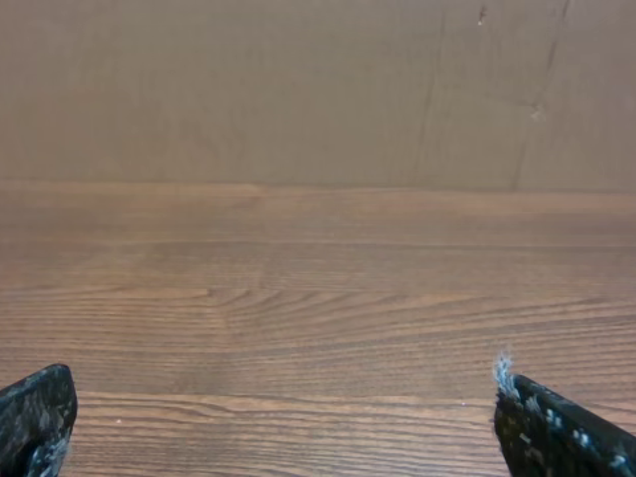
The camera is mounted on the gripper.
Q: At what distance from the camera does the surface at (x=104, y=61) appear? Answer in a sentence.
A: Seen from the camera, the surface at (x=104, y=61) lies at a depth of 21.0 inches.
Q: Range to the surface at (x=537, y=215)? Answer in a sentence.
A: From the lens, the surface at (x=537, y=215) is about 22.3 inches away.
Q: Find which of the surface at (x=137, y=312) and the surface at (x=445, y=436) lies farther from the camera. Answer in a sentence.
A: Between the surface at (x=137, y=312) and the surface at (x=445, y=436), the one lying at greater depth is the surface at (x=137, y=312).
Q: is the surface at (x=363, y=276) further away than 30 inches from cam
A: no
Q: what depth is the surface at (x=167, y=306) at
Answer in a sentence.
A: The surface at (x=167, y=306) lies at roughly 14.7 inches from the camera.
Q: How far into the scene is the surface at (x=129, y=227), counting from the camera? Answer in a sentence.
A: In camera coordinates, the surface at (x=129, y=227) has a depth of 19.3 inches.
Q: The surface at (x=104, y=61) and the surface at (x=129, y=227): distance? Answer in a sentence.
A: Measured in 3D, the distance from the surface at (x=104, y=61) to the surface at (x=129, y=227) is 8.8 inches.
